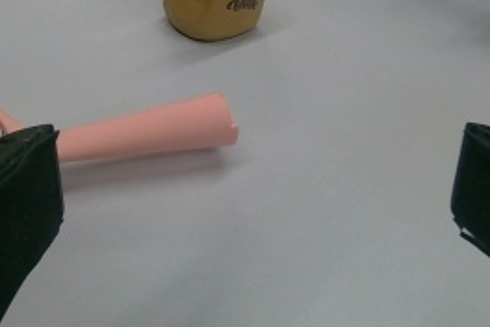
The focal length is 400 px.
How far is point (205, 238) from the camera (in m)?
0.187
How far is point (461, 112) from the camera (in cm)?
29.6
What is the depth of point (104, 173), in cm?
20.9
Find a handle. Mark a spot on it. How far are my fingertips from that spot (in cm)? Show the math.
Where the fingertips would meet: pixel (248, 140), depth ≈ 11.4 cm
Handle: pixel (188, 125), depth ≈ 20.4 cm
Forward = object depth - fingertip depth = 20.4 - 11.4 = 9.0 cm
Right of the fingertips ≈ -2.3 cm
Down from the fingertips ≈ -0.1 cm
Straight-line distance = √(forward² + right² + down²) = √(9.0² + (-2.3)² + (-0.1)²) = 9.3 cm
